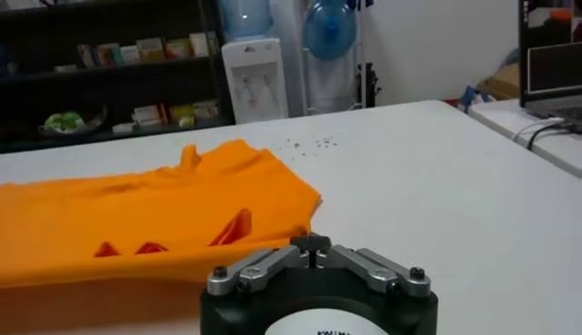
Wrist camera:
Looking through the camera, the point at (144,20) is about 177 cm away.
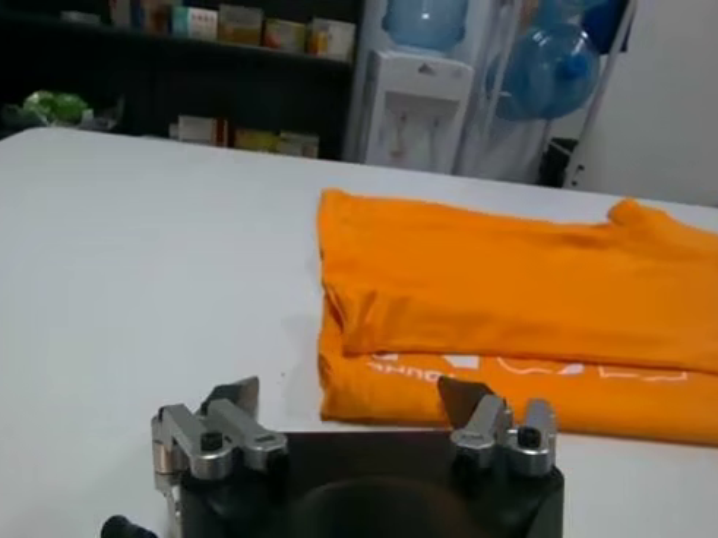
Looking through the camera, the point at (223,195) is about 45 cm away.
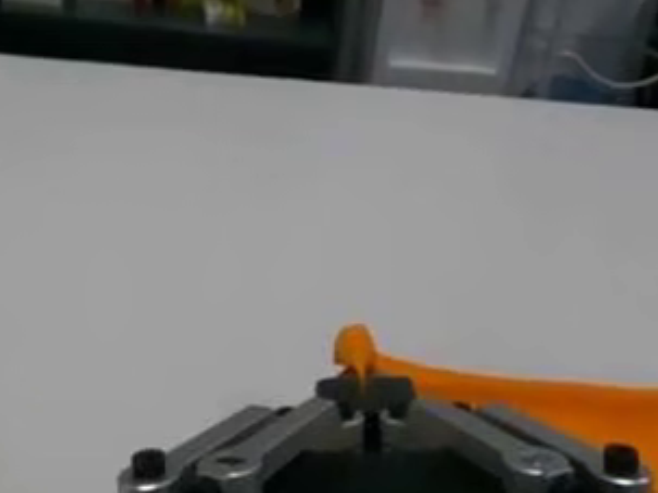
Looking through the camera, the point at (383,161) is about 39 cm away.
